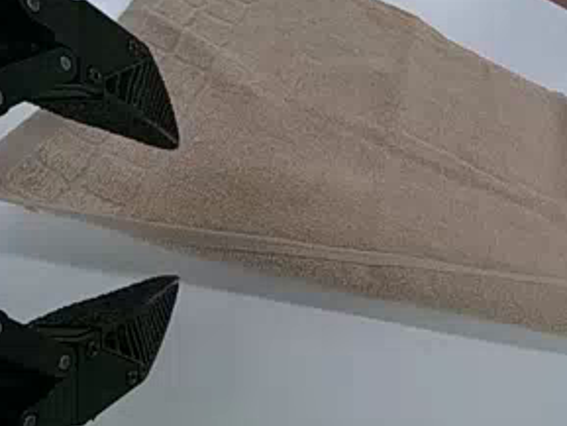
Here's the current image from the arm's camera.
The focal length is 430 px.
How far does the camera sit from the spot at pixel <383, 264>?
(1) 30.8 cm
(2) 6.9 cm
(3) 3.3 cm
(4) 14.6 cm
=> (1)
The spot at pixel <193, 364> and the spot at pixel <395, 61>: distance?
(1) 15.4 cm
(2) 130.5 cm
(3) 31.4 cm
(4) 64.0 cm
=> (3)
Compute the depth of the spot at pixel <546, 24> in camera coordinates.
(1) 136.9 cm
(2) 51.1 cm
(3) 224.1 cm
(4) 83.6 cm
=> (2)
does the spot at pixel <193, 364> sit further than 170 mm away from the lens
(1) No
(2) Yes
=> (2)
